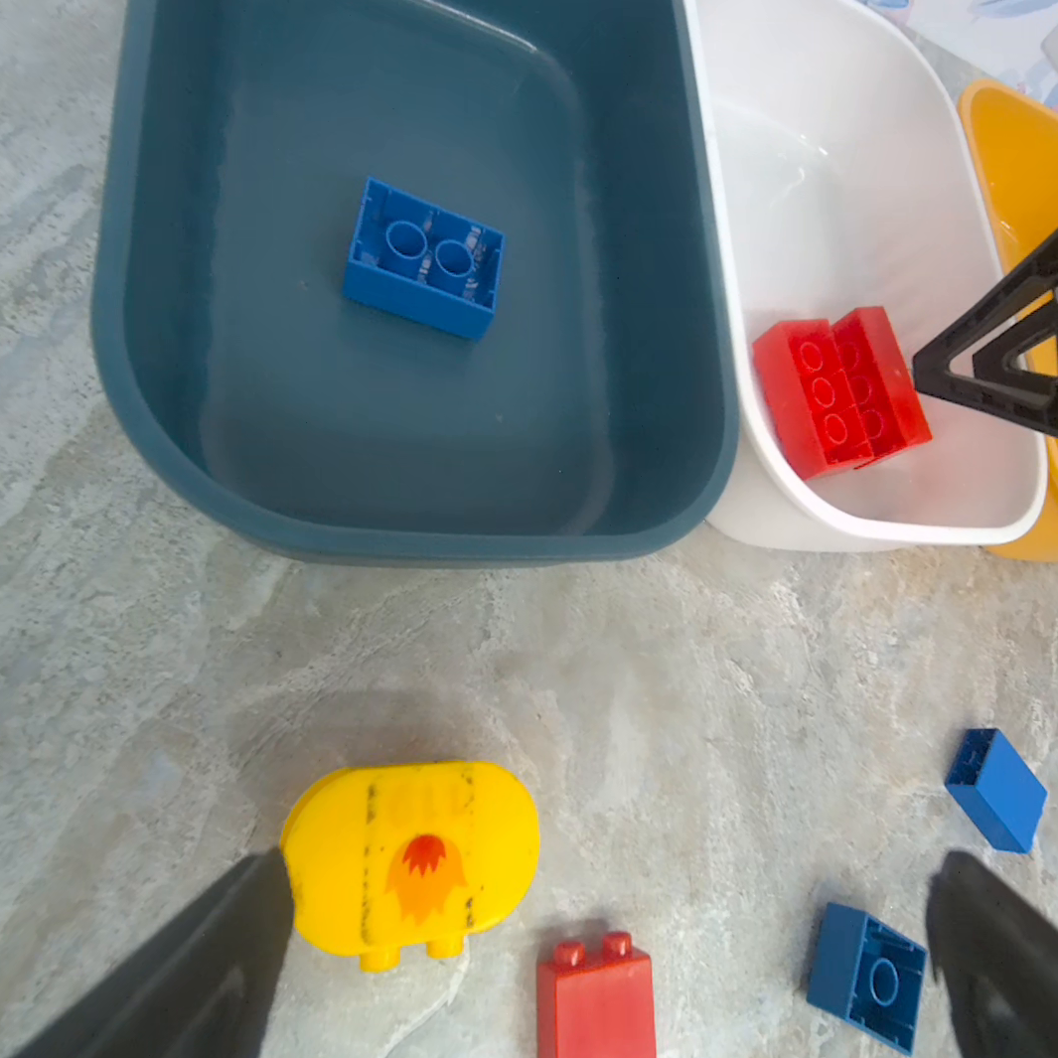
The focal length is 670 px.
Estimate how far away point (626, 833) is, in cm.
22.5
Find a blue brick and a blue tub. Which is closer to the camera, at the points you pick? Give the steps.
Blue brick: pixel (864, 981), depth ≈ 22.7 cm
Blue tub: pixel (440, 46), depth ≈ 27.0 cm
Depths: 22.7 < 27.0
Closer: blue brick
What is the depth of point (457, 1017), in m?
0.189
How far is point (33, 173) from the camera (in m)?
0.198
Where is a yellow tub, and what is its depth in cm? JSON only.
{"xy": [1050, 174], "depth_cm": 41.0}
